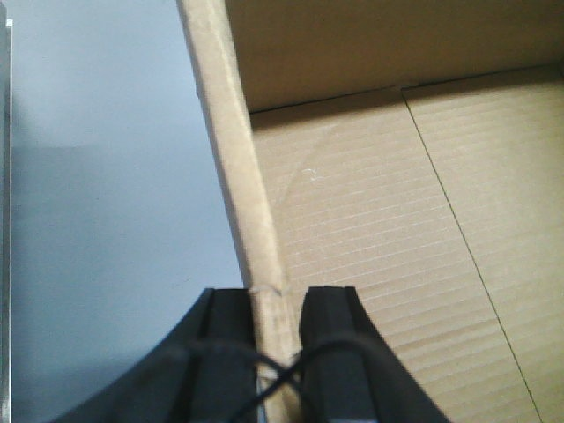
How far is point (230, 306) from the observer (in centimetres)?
10.3

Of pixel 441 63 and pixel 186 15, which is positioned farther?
pixel 441 63

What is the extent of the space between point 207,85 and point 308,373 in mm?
69

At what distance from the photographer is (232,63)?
11.4cm

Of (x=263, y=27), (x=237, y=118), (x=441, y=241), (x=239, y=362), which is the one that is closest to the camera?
(x=239, y=362)

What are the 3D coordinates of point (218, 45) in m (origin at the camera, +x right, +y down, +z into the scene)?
(-0.013, -0.038, 0.113)

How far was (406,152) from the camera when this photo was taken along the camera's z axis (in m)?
0.34

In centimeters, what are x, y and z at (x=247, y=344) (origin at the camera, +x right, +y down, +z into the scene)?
(-0.5, 3.3, 9.4)

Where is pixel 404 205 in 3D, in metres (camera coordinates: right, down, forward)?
(0.099, 0.010, 0.316)

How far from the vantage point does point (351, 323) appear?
9.4 cm

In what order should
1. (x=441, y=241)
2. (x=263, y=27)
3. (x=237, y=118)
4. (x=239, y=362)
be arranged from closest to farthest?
(x=239, y=362), (x=237, y=118), (x=263, y=27), (x=441, y=241)

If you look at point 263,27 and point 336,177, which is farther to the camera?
point 336,177

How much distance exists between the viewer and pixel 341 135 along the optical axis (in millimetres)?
334

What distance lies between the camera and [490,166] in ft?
1.11

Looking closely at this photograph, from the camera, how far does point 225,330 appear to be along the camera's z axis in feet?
0.31

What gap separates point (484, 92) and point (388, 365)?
0.35m

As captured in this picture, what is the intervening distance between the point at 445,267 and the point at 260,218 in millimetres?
232

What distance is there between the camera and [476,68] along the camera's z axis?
0.35m

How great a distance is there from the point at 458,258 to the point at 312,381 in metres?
0.26

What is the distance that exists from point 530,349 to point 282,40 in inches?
10.38

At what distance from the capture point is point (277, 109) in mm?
333

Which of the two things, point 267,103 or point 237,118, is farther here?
point 267,103

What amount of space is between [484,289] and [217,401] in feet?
0.92
